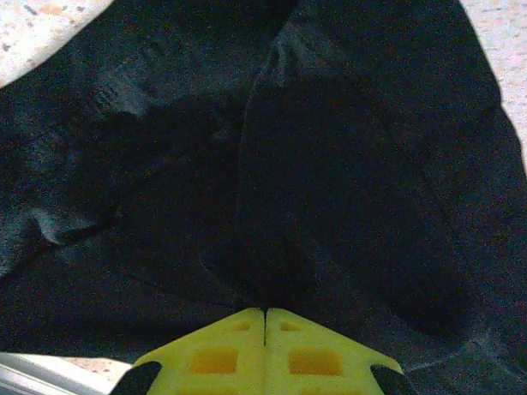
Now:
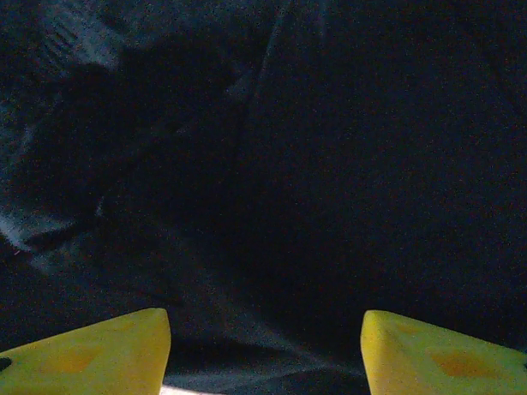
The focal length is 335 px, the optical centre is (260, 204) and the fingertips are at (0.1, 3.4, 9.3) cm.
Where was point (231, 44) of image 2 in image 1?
[218, 107]
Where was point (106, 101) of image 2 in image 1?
[132, 138]
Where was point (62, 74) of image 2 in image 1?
[102, 118]
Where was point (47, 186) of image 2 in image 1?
[85, 193]
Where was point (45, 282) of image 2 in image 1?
[68, 269]
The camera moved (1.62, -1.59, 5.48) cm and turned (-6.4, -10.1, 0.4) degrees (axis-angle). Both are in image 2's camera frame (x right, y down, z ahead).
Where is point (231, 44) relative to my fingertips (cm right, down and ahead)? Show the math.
Match in image 1: (218, 107)
Lens distortion: small
With the camera's turn undone = (218, 107) rotated by (6.4, 10.1, -0.4) degrees = (276, 66)
Shift in x = 276 − 231 = 45 px
Pixels from centre = 276 − 260 = 16 px
Depth = (focal length × move right − pixels from centre × move ahead) ÷ shift = (335 × 1.62 − 16 × 5.48) ÷ 45 = (542.7 − 87.68) ÷ 45 = 455.02 ÷ 45 = 10.1 cm
Right of the camera = (x − centre x) × depth ÷ focal length = (231 − 260) × 10.1 ÷ 335 = -0.9 cm
Down from the camera = (y − centre y) × depth ÷ focal length = (44 − 204) × 10.1 ÷ 335 = -4.8 cm
From the fingertips = (right, down, depth) − fingertips = (-0.9, -4.8, 10.1) − (0.1, 3.4, 9.3) = (-1.0, -8.2, 0.8) cm
Between the fingers? no
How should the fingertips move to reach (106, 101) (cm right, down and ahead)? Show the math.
Match in image 1: (132, 138)
Lens distortion: small
With the camera's turn undone = (132, 138) rotated by (6.4, 10.1, -0.4) degrees = (193, 103)
Shift in x = 193 − 106 = 87 px
Pixels from centre = 193 − 260 = -67 px
Depth = (focal length × move right − pixels from centre × move ahead) ÷ shift = (335 × 1.62 − (-67) × 5.48) ÷ 87 = (542.7 − (-367.16)) ÷ 87 = 909.86 ÷ 87 = 10.5 cm
Right of the camera = (x − centre x) × depth ÷ focal length = (106 − 260) × 10.5 ÷ 335 = -4.8 cm
Down from the camera = (y − centre y) × depth ÷ focal length = (101 − 204) × 10.5 ÷ 335 = -3.2 cm
From the fingertips = (right, down, depth) − fingertips = (-4.8, -3.2, 10.5) − (0.1, 3.4, 9.3) = (-4.9, -6.6, 1.2) cm
Between the fingers? no
